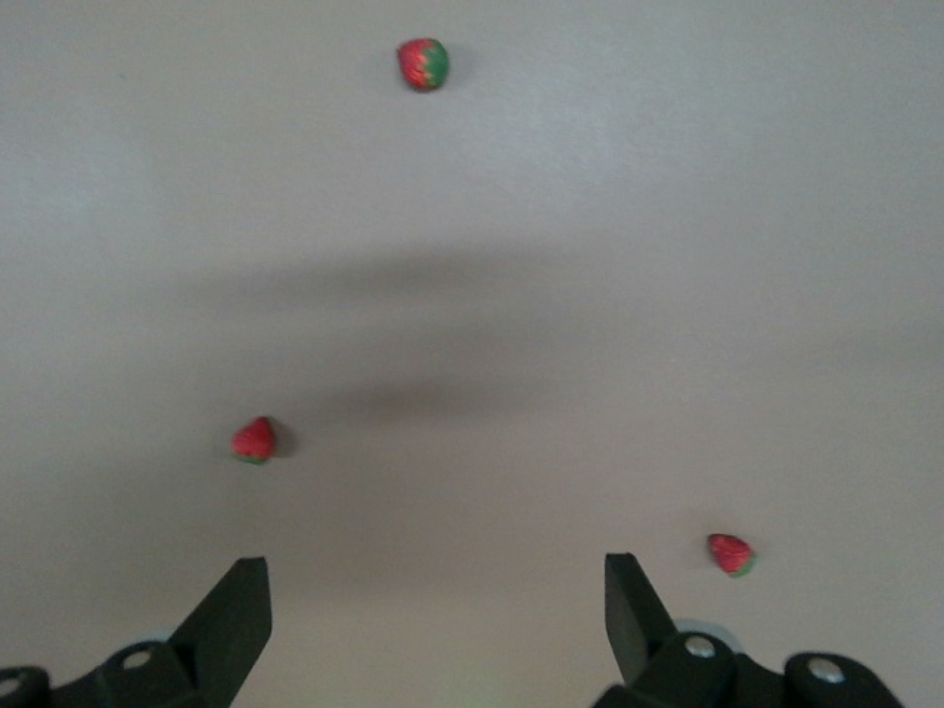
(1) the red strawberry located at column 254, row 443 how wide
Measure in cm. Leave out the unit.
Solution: 3.4
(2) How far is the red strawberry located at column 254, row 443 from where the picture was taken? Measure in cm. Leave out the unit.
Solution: 45.6
